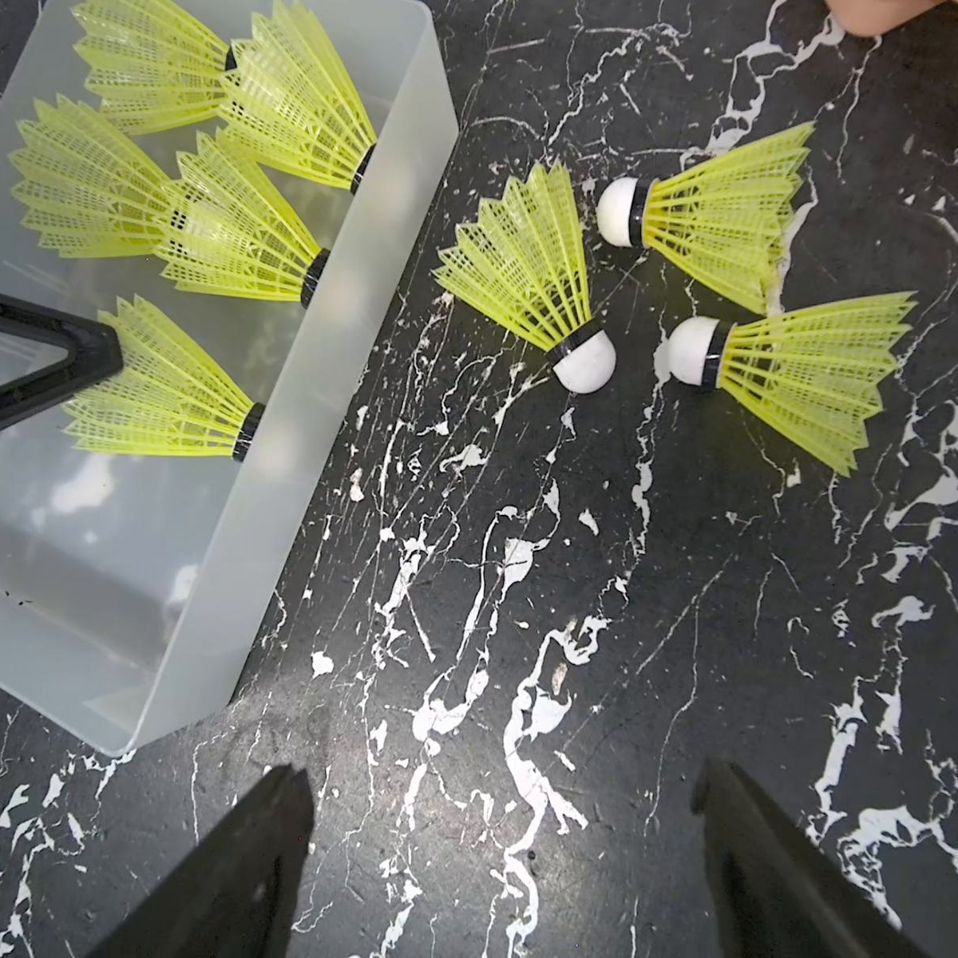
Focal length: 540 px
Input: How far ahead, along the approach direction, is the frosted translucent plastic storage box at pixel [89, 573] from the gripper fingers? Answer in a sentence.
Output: Moving straight along its axis, the tool tip reaches the level of the frosted translucent plastic storage box at pixel [89, 573] after 15 centimeters.
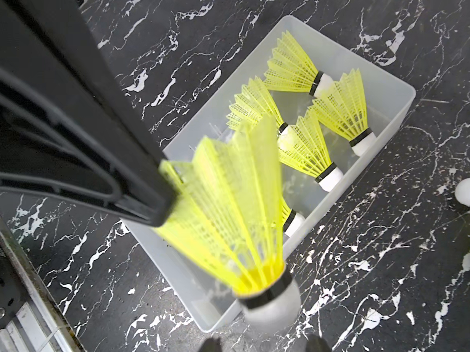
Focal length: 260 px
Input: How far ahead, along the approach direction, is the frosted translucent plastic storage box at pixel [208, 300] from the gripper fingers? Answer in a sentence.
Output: Moving straight along its axis, the tool tip reaches the level of the frosted translucent plastic storage box at pixel [208, 300] after 15 centimeters.
